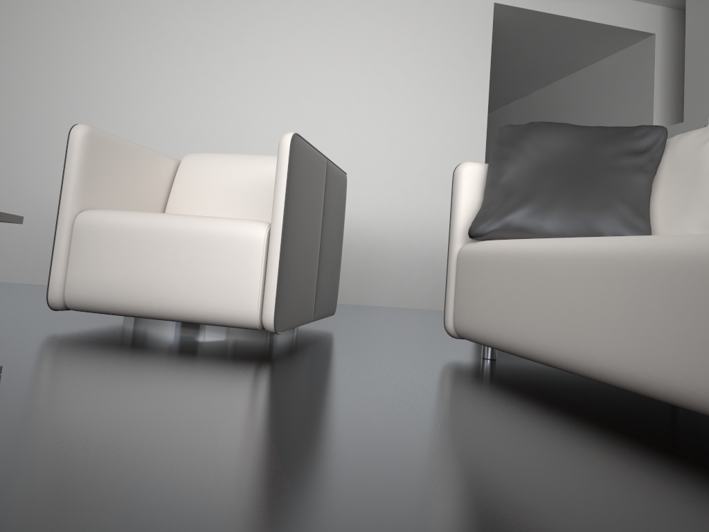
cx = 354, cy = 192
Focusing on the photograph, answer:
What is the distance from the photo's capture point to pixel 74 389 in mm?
1136

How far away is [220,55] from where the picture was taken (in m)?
3.98

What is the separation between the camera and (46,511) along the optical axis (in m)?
0.62

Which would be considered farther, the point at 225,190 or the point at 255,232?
the point at 225,190

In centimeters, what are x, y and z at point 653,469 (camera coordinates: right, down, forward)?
(46, 42, 93)

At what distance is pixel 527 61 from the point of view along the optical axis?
5680 millimetres

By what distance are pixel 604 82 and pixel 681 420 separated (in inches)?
182

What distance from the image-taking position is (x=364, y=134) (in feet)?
13.7

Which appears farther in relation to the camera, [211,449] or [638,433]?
[638,433]

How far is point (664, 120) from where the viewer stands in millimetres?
4776

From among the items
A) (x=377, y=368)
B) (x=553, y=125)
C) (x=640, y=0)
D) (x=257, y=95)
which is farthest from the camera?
(x=640, y=0)

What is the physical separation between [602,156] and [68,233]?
5.62 ft

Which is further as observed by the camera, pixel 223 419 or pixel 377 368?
pixel 377 368

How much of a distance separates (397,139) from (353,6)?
973 millimetres

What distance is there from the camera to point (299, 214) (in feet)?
6.34

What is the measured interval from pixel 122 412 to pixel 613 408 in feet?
3.39

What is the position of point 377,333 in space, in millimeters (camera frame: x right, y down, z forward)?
(91, 568, 2463)

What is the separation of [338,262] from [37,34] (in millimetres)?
2538

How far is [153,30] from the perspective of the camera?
3891 millimetres

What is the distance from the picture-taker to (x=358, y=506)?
2.29 ft

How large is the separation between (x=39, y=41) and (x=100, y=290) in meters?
2.49

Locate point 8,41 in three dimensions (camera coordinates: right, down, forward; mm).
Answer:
(-2087, -915, 3679)

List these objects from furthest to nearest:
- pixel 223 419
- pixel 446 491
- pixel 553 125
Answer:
pixel 553 125 > pixel 223 419 > pixel 446 491
